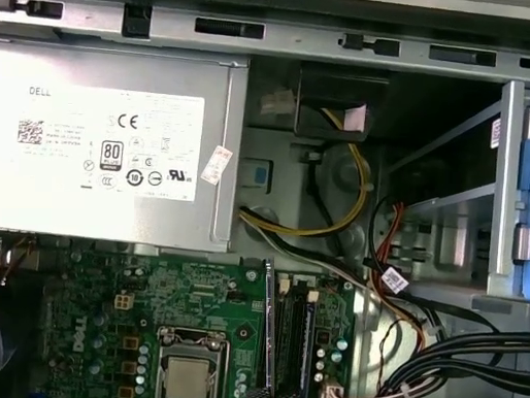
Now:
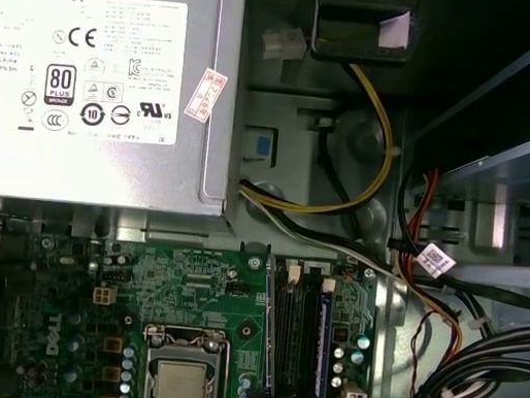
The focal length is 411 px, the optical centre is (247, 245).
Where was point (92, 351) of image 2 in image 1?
[112, 348]
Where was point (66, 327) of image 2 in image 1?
[91, 327]
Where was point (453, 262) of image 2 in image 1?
[406, 282]
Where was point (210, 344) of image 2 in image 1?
[213, 344]
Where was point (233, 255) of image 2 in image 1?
[233, 268]
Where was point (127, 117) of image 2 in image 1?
[159, 180]
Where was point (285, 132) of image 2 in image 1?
[279, 164]
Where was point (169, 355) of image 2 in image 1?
[178, 352]
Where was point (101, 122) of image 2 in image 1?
[141, 183]
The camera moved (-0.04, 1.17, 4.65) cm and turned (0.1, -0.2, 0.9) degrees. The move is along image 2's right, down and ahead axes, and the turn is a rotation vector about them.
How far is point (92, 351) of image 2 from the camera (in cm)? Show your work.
Same point in image 1: (112, 348)
Lens distortion: small
Without the rotation = (112, 348) rotated by (-0.1, 0.2, -0.9) degrees = (115, 351)
Disparity in x = 115 − 92 = 23 px
Pixels from centre = 115 − 247 = -132 px
Depth = (focal length × move right − pixels from centre × move ahead) ÷ disparity = (411 × (-0.04) − (-132) × 4.65) ÷ 23 = (-16.44 − (-613.8)) ÷ 23 = 597.36 ÷ 23 = 26.0 cm
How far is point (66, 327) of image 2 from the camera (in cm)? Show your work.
Same point in image 1: (91, 327)
Lens distortion: small
Without the rotation = (91, 327) rotated by (-0.1, 0.2, -0.9) degrees = (94, 330)
Disparity in x = 94 − 66 = 28 px
Pixels from centre = 94 − 247 = -153 px
Depth = (focal length × move right − pixels from centre × move ahead) ÷ disparity = (411 × (-0.04) − (-153) × 4.65) ÷ 28 = (-16.44 − (-711.45)) ÷ 28 = 695.01 ÷ 28 = 24.8 cm
